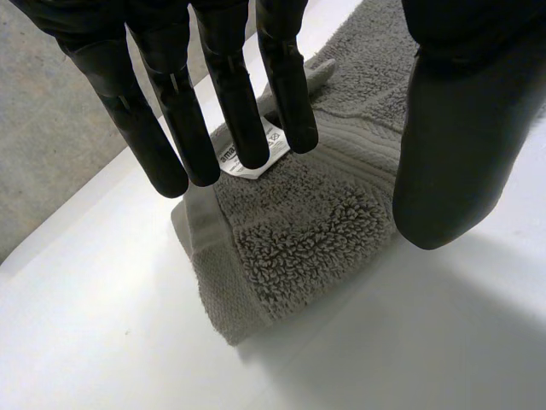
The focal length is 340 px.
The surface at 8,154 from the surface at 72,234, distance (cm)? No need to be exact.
23 cm

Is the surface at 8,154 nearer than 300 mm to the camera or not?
Nope

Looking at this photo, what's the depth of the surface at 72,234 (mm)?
398 mm

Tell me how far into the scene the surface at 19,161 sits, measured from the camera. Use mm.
516 mm

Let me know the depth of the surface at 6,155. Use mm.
506 mm

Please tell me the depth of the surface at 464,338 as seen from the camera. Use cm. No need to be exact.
11 cm

